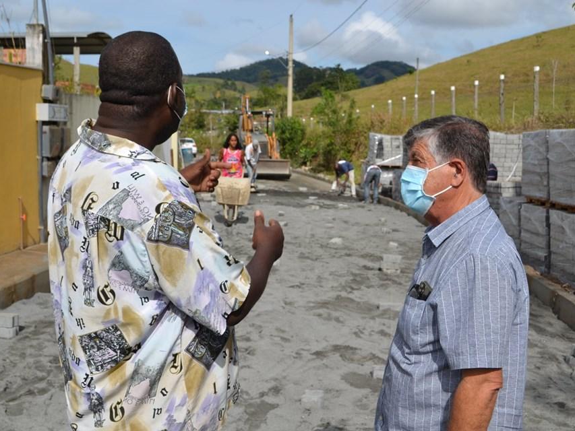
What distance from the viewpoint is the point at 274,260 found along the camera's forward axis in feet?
6.93

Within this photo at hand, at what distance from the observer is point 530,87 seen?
46.8m

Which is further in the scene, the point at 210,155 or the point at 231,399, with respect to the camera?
the point at 210,155

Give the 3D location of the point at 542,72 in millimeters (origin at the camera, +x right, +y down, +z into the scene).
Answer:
(18305, -10294, 49673)

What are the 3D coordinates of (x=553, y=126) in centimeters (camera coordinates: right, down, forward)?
(563, -188, 1467)

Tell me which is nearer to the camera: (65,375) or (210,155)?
(65,375)

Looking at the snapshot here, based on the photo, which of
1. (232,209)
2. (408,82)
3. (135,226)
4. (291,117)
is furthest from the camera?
(408,82)

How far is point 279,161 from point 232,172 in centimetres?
1296

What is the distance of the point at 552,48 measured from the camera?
6175 centimetres

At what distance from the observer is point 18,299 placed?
7.26 metres

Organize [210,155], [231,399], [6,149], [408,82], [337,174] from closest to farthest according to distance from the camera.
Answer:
[231,399], [210,155], [6,149], [337,174], [408,82]

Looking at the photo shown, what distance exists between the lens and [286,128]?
34.1m

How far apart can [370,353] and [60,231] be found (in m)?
4.33

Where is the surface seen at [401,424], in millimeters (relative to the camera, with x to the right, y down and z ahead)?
(364, 668, 2199)

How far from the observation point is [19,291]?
23.9ft

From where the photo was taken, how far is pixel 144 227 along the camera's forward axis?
1.78 meters

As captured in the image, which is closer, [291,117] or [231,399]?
[231,399]

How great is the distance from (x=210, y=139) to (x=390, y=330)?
130 ft

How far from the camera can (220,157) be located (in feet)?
49.0

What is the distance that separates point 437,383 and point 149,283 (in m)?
0.93

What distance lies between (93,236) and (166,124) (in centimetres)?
41

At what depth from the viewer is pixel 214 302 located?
1.82 m

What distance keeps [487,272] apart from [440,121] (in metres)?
0.57
